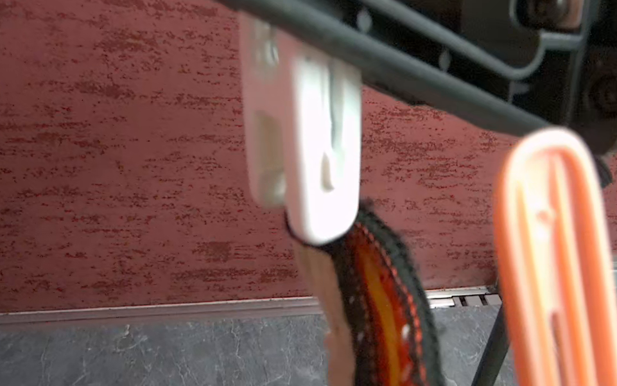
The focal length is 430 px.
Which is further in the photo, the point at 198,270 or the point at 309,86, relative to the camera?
the point at 198,270

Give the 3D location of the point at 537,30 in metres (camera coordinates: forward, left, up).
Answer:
(0.070, -0.042, 0.028)

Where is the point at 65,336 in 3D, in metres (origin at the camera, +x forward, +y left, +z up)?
(0.508, 0.228, -0.127)

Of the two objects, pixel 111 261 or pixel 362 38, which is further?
pixel 111 261

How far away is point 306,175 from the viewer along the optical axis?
74 millimetres

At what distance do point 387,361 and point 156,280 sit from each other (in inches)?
21.28

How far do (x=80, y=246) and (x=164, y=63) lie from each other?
22.9 centimetres

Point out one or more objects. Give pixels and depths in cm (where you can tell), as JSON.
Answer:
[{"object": "orange pin", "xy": [555, 285]}, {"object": "white pin", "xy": [315, 126], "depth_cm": 7.1}]

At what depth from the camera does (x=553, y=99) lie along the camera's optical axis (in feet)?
0.243

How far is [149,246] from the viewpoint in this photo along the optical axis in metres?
0.552

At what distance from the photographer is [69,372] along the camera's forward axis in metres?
0.480

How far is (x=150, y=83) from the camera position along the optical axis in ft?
1.448

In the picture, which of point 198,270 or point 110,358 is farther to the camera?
point 198,270

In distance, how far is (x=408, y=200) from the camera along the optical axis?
53.6 cm

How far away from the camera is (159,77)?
43.8cm

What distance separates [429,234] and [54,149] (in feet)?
1.384

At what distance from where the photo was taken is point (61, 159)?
48.6 cm

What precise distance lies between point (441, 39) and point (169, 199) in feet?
1.588
